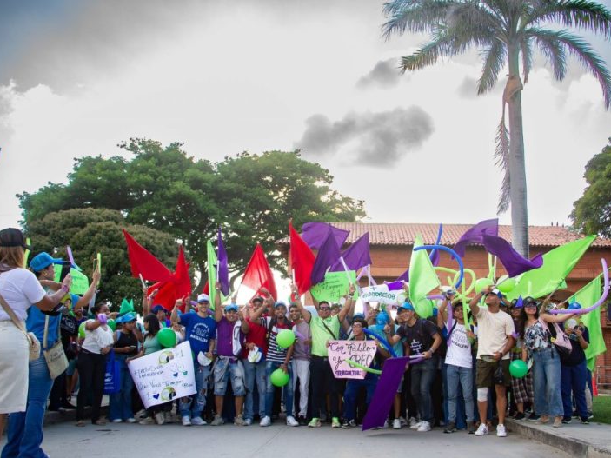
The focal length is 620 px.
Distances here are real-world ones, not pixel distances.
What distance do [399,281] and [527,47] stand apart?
1024cm

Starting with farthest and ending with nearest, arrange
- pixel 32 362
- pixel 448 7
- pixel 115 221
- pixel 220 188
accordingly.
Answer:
1. pixel 220 188
2. pixel 115 221
3. pixel 448 7
4. pixel 32 362

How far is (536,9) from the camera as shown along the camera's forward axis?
18105 millimetres

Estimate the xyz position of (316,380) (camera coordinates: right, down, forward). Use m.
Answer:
(0.18, 2.44, 10.07)

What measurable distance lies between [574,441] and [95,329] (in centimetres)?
723

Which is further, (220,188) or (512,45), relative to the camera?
(220,188)

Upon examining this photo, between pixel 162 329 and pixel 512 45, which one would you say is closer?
pixel 162 329

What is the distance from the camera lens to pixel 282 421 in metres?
10.7

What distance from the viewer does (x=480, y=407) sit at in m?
9.00

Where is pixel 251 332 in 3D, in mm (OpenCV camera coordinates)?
(-906, 1740, 10492)

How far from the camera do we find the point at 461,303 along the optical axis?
31.5ft

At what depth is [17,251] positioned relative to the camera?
4877 millimetres

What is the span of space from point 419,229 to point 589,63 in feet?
76.4

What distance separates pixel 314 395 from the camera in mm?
10046

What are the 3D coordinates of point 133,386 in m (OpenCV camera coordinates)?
(-2.96, 2.71, 10.74)

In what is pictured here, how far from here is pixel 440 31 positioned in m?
19.0

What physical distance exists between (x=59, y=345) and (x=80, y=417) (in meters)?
4.81

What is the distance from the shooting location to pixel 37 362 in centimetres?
549

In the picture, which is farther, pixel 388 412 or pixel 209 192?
pixel 209 192

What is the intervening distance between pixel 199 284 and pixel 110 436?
31254 millimetres

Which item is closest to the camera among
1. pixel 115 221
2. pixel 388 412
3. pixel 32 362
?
pixel 32 362

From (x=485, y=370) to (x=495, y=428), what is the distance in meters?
1.34

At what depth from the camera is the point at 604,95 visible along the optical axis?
18853 millimetres
